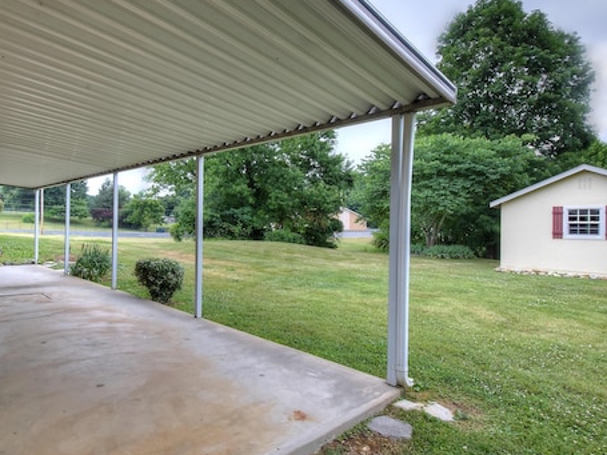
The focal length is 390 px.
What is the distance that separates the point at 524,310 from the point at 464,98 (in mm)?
18743

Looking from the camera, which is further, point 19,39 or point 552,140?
point 552,140

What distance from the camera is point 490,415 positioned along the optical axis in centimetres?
301

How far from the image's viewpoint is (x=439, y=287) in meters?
8.80

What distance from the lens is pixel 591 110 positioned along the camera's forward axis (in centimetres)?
2269

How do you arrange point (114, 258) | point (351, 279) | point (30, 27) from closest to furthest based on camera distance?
point (30, 27)
point (114, 258)
point (351, 279)

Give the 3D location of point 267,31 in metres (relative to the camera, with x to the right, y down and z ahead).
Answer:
(-0.22, -1.15, 2.26)

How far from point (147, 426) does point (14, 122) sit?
3.87 meters

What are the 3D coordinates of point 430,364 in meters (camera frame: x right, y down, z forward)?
(1.24, 1.37, 4.01)

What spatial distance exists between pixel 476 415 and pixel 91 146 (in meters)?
5.52

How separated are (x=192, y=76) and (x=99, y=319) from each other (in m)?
3.62

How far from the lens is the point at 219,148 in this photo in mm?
5208

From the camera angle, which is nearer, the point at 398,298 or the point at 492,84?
the point at 398,298

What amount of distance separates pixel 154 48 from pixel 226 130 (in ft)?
6.10

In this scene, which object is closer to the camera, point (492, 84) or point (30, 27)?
point (30, 27)

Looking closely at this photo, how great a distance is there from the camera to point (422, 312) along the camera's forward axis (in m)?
6.38

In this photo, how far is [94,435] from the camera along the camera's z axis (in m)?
2.25

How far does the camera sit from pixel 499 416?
300 cm

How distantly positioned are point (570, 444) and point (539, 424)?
0.25 meters

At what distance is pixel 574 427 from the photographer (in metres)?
2.93

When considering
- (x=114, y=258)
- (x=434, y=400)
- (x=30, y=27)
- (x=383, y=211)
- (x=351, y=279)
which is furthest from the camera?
(x=383, y=211)

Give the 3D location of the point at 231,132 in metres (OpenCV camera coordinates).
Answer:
(-0.85, -1.11, 4.50)

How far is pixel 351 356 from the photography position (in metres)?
4.18
